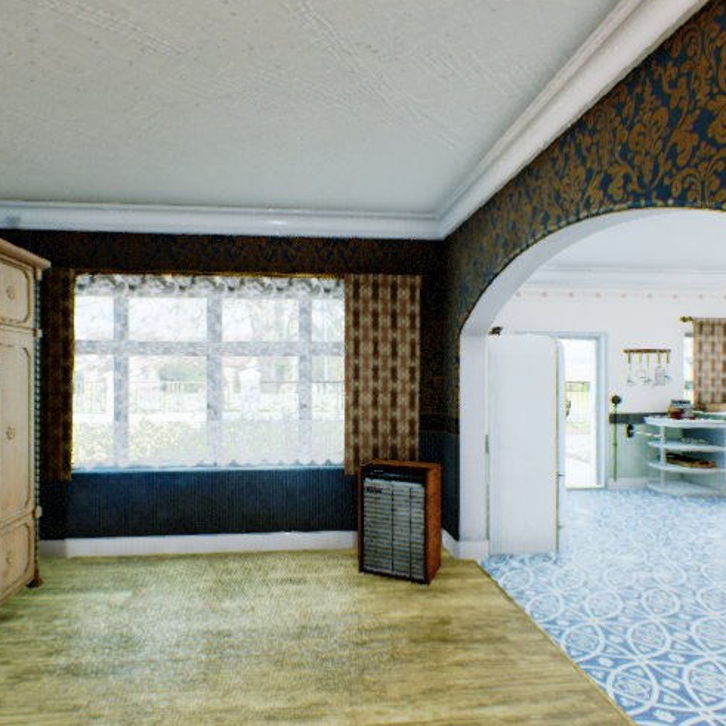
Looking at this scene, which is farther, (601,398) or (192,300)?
(192,300)

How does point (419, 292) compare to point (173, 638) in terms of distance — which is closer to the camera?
point (173, 638)

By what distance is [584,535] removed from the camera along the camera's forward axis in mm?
5006

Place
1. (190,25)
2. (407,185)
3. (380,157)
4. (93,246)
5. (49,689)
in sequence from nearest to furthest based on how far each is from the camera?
(190,25) < (49,689) < (380,157) < (407,185) < (93,246)

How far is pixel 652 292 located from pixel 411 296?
4.67m

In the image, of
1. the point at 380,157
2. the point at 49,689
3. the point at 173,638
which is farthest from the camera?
the point at 380,157

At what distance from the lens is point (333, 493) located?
14.8ft

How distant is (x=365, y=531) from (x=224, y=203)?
3132 millimetres

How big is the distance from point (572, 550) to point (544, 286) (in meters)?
3.84

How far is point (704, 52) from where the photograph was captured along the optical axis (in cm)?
180

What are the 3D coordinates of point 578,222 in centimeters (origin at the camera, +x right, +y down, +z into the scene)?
(113, -73, 258)

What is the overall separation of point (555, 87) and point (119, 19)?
6.96 ft

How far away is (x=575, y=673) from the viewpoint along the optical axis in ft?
8.76

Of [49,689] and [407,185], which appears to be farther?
[407,185]

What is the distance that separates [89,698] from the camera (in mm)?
2308

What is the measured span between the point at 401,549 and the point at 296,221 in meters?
3.07

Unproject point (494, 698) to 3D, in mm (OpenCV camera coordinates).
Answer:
(671, 1730, 2434)

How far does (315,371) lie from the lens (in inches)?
3008

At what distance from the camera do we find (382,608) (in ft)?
11.0

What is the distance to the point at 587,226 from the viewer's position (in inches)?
106

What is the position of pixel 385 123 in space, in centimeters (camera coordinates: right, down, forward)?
(13, -146, 295)

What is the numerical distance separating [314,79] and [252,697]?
3.22m

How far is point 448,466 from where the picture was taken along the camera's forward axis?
4.52 meters
